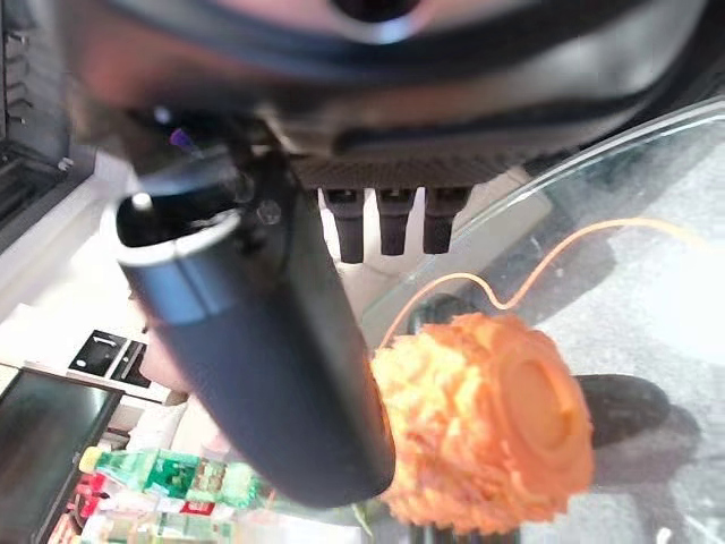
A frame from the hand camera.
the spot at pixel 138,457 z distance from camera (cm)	48.0
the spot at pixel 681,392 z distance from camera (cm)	14.5
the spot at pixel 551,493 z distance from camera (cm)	13.1
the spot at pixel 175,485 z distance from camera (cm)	47.8
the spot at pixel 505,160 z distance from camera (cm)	6.5
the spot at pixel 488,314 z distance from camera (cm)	26.8
